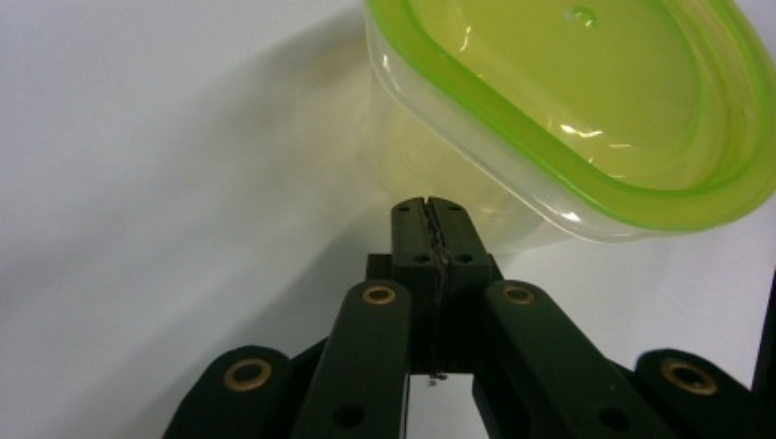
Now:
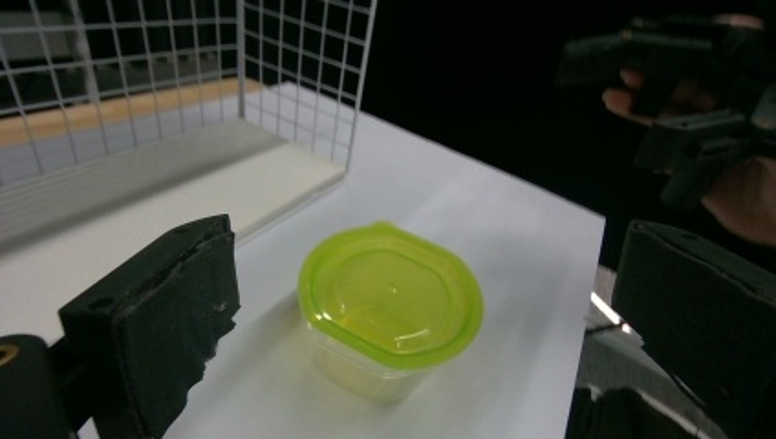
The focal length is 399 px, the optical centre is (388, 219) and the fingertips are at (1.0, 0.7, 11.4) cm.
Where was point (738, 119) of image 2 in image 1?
out of view
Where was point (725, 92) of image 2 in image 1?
out of view
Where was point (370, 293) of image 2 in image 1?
[527, 16]
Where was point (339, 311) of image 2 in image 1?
[458, 39]
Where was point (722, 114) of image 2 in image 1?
out of view
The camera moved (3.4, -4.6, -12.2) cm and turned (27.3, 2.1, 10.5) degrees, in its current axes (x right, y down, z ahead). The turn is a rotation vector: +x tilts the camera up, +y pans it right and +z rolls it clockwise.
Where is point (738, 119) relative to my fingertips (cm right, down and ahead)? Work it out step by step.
Match in image 1: out of view, so can't triangulate
Depth by eye ≈ 17.4 cm
Right of the camera ≈ 15.5 cm
Down from the camera ≈ -4.4 cm
Offset = (right, down, depth) - fingertips = (15.5, -4.4, 17.4) - (1.0, 0.7, 11.4) = (14.5, -5.1, 6.0) cm
Between the fingers? no
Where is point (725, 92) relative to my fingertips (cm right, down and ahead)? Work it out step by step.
Match in image 1: out of view, so can't triangulate
Depth by eye ≈ 22.1 cm
Right of the camera ≈ 18.9 cm
Down from the camera ≈ -7.2 cm
Offset = (right, down, depth) - fingertips = (18.9, -7.2, 22.1) - (1.0, 0.7, 11.4) = (17.9, -7.9, 10.7) cm
Between the fingers? no
